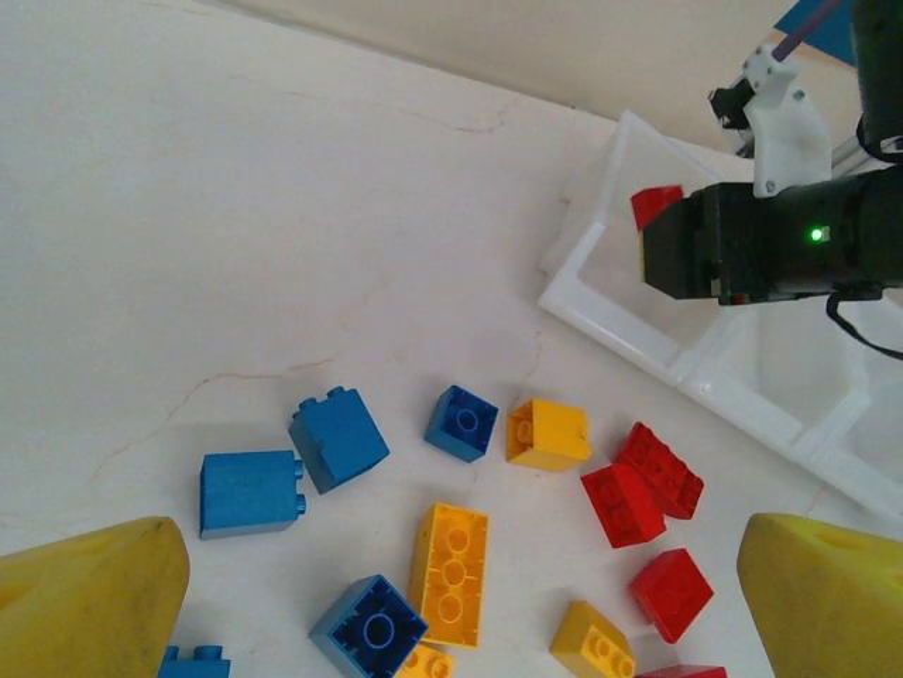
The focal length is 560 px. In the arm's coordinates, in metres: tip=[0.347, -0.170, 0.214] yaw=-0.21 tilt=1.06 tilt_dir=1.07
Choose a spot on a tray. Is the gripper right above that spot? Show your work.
Tray: at (608, 304)
Going straight down, the gripper lands at: (262, 621)
Offset right in the picture ~ 0.191 m
Offset up in the picture ~ 0.195 m
Picture right, in the arm's axes = (cos(yaw), sin(yaw)) = (cos(-0.21), sin(-0.21)) = (0.978, -0.208)
Picture up, in the arm's axes = (-sin(yaw), cos(yaw)) = (0.208, 0.978)
Move = offset right * picture right + offset up * picture up = 0.191 * (0.978, -0.208) + 0.195 * (0.208, 0.978) = (0.227, 0.151) m
New position = tip + move = (0.347, -0.170) + (0.227, 0.151) = (0.574, -0.019) m
Length of the move = sqrt(0.227**2 + 0.151**2) = 0.273 m
Lined up (within 0.02 m)? 0.273 >= 0.02, so no
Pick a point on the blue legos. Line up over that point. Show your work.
Blue legos: at (339, 438)
Going straight down, the gripper lands at: (262, 621)
Offset right in the picture ~ 0.018 m
Offset up in the picture ~ 0.078 m
Picture right, in the arm's axes = (cos(yaw), sin(yaw)) = (cos(-0.21), sin(-0.21)) = (0.978, -0.208)
Picture up, in the arm's axes = (-sin(yaw), cos(yaw)) = (0.208, 0.978)
Move = offset right * picture right + offset up * picture up = 0.018 * (0.978, -0.208) + 0.078 * (0.208, 0.978) = (0.034, 0.073) m
New position = tip + move = (0.347, -0.170) + (0.034, 0.073) = (0.381, -0.097) m
Length of the move = sqrt(0.034**2 + 0.073**2) = 0.081 m
Lined up already (within 0.02 m)? 0.081 >= 0.02, so no
